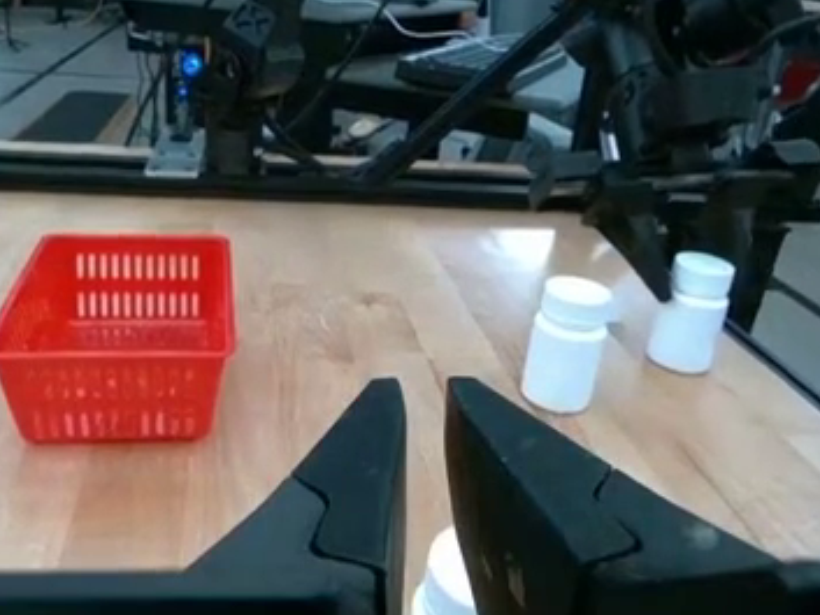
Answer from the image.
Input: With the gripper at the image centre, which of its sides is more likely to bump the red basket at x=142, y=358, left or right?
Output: left
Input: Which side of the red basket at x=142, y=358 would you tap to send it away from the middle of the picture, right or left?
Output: right
